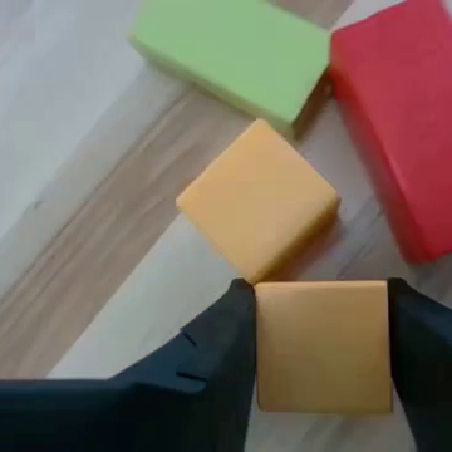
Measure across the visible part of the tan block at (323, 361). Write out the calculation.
True span ≈ 2.8 cm
Edge pixels: (322, 283), (324, 412)
Span in pixels = sqrt((324 - 322)^2 + (412 - 283)^2) = 129 px
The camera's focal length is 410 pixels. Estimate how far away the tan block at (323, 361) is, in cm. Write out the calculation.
Depth = focal length * true span / span in pixels = 410 * 2.8 / 129 = 8.9 cm
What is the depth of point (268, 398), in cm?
9.0
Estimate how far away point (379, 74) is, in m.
0.099
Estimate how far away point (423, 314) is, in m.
0.082
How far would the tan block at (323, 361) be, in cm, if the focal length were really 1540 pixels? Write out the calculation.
Depth = focal length * true span / span in pixels = 1540 * 2.8 / 129 = 33.4 cm
